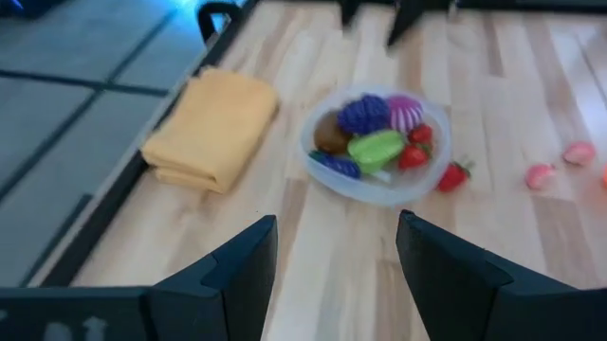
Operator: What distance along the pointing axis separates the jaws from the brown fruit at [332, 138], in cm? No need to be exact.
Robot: Looks like 27 centimetres.
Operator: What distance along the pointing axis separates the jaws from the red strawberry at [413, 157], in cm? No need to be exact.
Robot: Looks like 26 centimetres.
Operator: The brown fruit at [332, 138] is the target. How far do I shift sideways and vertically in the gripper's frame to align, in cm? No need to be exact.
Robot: Go 2 centimetres right and 3 centimetres down.
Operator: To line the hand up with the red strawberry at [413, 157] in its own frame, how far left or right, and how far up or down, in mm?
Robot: It's 118 millimetres right and 53 millimetres down.
